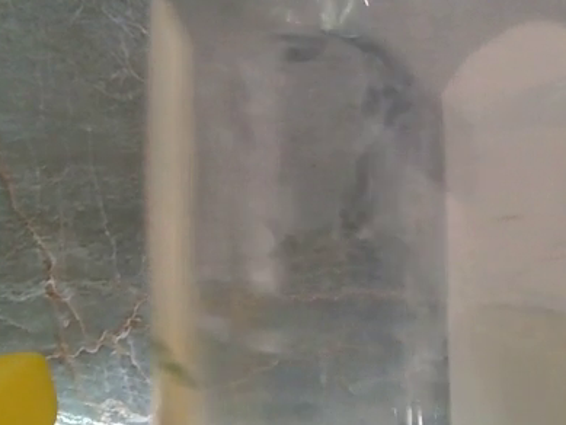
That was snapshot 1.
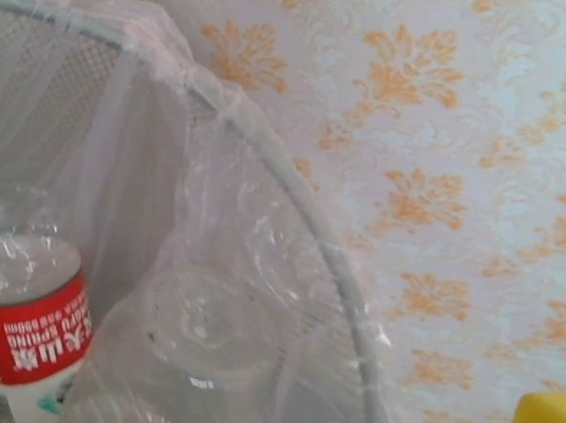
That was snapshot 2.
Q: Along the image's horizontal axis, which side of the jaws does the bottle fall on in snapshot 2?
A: Left.
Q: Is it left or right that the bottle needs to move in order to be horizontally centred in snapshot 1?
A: Left.
